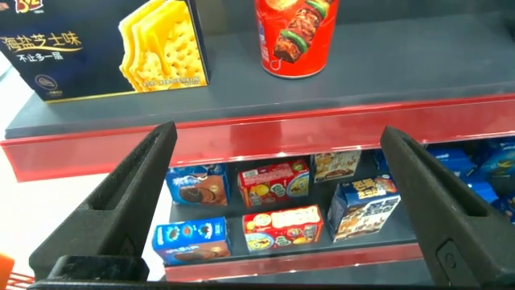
<question>Let me know the length of the small red box at (x=276, y=182). Measure in millimetres. A rough figure will do. Digits only.</question>
<answer>142</answer>
<question>How far apart are the cracker box at (x=88, y=48) and the blue box at (x=191, y=241) in real space, point to point? Measure in millimetres. A rough figure will do. Digits only.</question>
<answer>358</answer>
<question>How far is the red can at (x=295, y=21) located from the small red box at (x=276, y=182)? Measure in millimetres. A rough figure will do. Digits only.</question>
<answer>367</answer>
